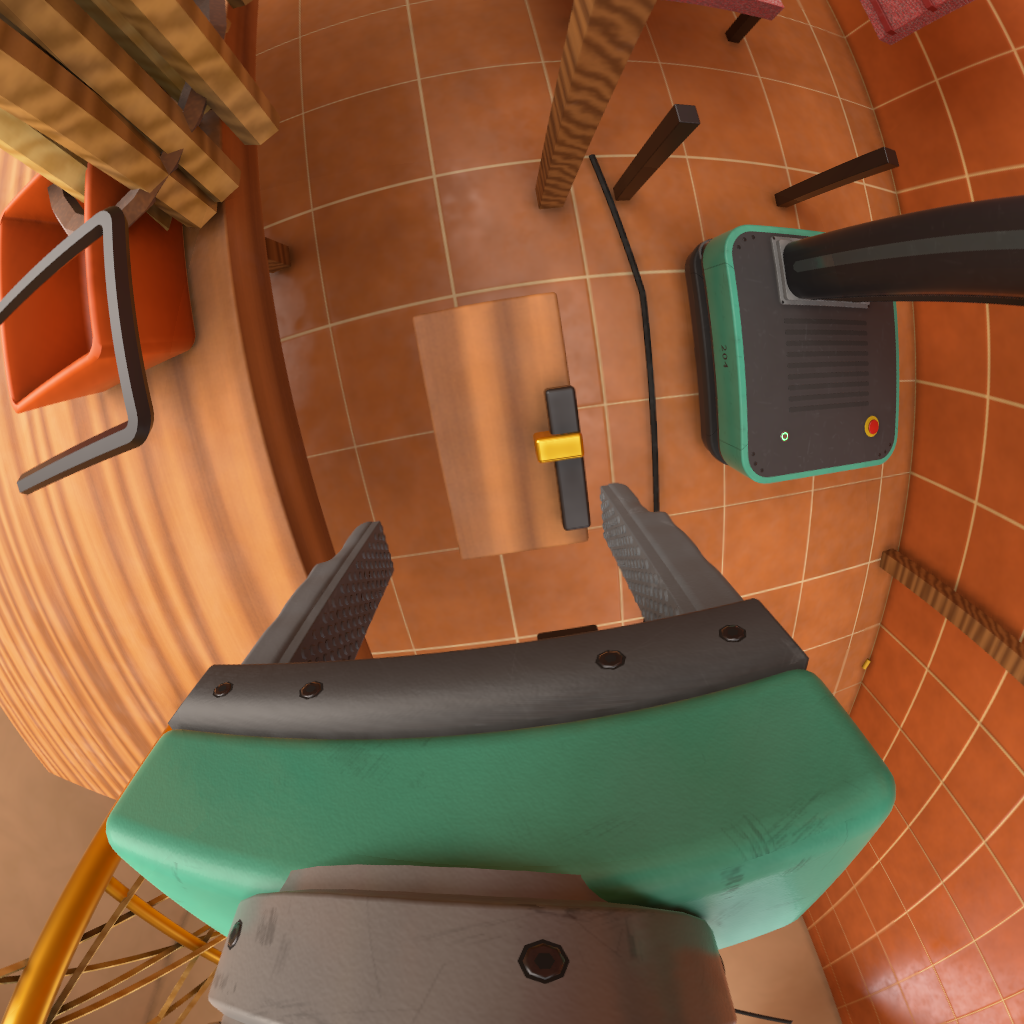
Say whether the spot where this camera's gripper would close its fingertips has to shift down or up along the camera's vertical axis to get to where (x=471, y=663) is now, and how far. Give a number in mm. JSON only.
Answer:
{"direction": "down", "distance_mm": 18}

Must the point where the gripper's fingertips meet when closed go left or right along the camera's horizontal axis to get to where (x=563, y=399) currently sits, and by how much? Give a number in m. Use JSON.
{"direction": "right", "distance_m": 0.031}

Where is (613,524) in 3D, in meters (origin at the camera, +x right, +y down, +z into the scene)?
(0.036, 0.004, 0.159)

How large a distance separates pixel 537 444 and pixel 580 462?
0.075 ft

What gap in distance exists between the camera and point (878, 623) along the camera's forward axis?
1.275 metres

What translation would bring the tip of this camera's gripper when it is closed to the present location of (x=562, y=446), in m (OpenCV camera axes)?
(0.031, -0.037, 0.016)

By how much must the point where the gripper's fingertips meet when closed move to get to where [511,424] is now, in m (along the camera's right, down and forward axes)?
(0.008, -0.050, 0.031)

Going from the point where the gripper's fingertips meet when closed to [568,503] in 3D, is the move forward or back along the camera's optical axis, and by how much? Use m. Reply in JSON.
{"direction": "forward", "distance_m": 0.030}

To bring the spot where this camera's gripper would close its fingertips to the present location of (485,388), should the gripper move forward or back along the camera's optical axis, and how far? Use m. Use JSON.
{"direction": "forward", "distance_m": 0.025}

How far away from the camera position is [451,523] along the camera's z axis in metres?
1.106

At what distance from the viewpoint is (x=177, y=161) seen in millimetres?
118

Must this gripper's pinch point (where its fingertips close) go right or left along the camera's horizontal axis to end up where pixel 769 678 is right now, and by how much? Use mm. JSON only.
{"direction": "right", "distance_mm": 44}

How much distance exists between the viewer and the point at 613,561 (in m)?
1.149

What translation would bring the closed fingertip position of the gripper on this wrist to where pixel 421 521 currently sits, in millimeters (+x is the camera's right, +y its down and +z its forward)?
(-216, 16, 917)

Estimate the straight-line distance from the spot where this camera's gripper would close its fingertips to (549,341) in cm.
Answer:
9.3

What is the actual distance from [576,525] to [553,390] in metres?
0.066

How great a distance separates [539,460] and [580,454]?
19 millimetres

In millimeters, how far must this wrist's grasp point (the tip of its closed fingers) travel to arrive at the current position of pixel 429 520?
937

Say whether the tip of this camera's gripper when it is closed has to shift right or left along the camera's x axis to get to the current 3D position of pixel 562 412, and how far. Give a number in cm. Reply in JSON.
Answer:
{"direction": "right", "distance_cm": 3.1}

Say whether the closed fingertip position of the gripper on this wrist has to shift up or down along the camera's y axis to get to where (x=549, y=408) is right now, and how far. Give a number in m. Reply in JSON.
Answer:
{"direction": "up", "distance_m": 0.054}
